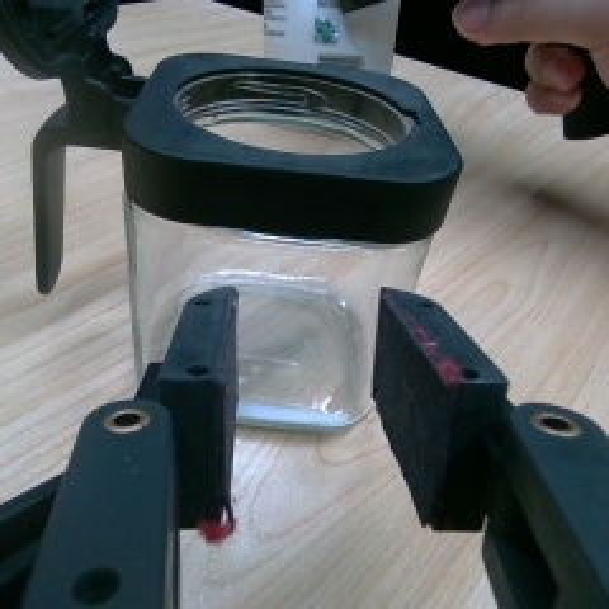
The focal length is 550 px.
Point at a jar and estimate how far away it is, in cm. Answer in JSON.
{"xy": [288, 189], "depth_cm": 10.7}
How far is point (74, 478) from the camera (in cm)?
6.0
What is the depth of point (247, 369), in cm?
14.2
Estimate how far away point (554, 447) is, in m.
0.064
